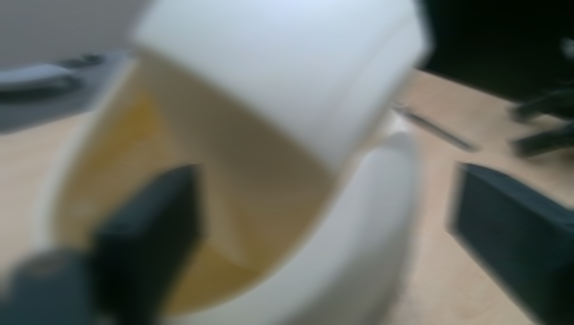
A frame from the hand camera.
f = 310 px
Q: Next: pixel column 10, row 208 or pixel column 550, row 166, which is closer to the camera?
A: pixel column 10, row 208
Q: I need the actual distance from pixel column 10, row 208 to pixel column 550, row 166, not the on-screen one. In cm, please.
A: about 57.4cm
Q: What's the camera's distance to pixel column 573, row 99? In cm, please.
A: about 36.3cm
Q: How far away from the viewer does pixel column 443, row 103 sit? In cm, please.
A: about 48.2cm
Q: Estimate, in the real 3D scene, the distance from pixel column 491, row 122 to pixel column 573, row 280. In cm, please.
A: about 45.7cm
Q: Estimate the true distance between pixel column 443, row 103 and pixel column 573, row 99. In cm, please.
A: about 15.5cm
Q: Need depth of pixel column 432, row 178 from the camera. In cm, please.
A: about 34.4cm
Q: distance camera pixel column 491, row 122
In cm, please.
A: about 44.3cm
